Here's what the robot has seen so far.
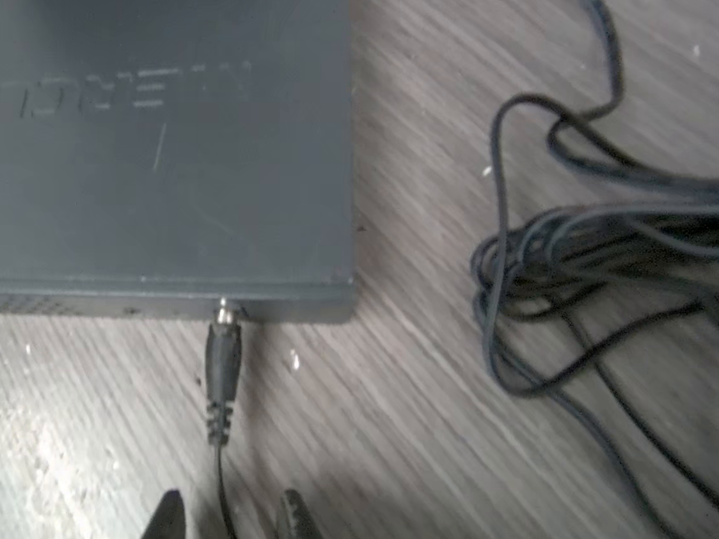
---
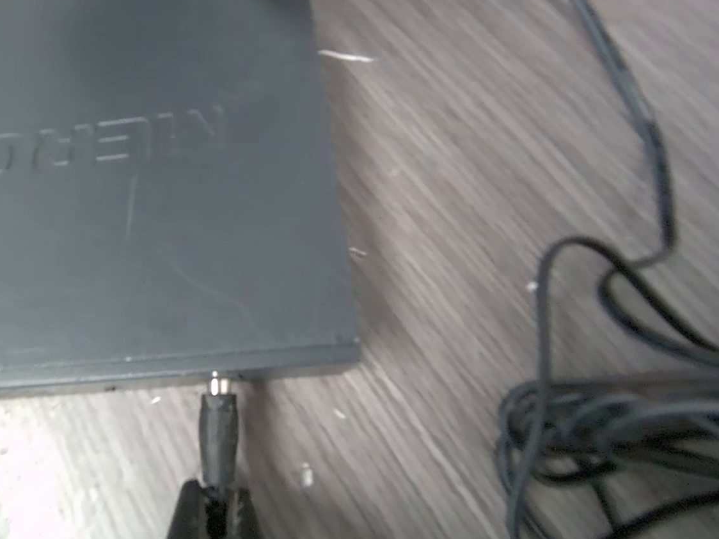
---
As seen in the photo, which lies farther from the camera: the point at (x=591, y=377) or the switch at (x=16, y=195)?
Looks like the point at (x=591, y=377).
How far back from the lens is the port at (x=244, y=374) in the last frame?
It's about 88 mm away.
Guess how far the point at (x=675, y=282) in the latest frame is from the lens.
About 131 mm from the camera.
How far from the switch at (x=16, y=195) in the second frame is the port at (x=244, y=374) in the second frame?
Roughly 77 mm.
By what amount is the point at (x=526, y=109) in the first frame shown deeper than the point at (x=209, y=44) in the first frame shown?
26 mm farther.
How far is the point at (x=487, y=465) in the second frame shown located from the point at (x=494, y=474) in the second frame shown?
Looks like 2 mm.
